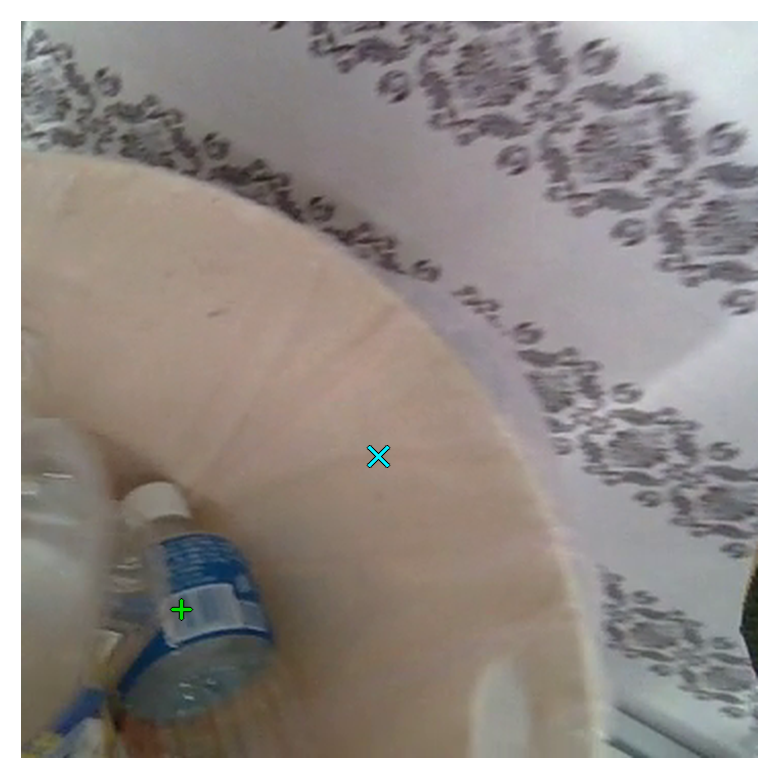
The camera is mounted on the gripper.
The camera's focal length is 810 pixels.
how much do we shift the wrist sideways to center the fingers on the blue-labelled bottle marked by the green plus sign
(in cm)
6.3 centimeters to the left
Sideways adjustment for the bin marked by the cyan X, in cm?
1.2 centimeters to the right
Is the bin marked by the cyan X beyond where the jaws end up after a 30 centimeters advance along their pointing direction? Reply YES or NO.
NO
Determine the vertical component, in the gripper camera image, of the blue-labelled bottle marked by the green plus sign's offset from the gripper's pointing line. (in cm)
17.6 centimeters down
